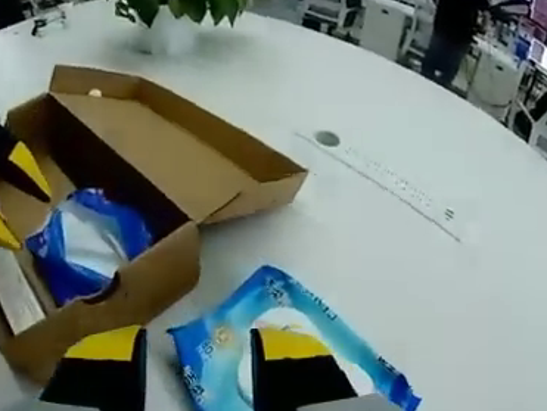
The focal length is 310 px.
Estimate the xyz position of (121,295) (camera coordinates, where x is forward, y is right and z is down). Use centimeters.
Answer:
(17.4, -9.3, 5.9)

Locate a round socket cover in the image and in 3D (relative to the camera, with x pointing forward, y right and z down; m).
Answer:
[328, 139], at (0.460, 0.085, -0.098)

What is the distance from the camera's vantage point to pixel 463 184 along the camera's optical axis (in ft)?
1.468

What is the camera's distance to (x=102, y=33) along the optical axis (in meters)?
0.760

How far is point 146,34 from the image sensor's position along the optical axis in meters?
0.597

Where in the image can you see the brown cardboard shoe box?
[167,162]

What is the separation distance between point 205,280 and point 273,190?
100 mm

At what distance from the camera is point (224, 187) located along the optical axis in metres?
0.295

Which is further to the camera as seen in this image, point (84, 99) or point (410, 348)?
point (84, 99)

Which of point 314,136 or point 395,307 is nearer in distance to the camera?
point 395,307

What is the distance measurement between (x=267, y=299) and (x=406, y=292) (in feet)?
0.525

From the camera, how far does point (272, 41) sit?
2.544ft

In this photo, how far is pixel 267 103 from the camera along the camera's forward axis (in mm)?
511

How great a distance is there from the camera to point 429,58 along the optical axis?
7.264ft

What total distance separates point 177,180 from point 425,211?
0.319 meters

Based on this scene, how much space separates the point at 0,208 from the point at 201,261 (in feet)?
0.801

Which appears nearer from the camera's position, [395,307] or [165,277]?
[165,277]

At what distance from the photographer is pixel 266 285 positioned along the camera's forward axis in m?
0.234

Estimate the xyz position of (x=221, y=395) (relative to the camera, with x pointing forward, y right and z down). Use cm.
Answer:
(17.4, -2.6, 12.4)
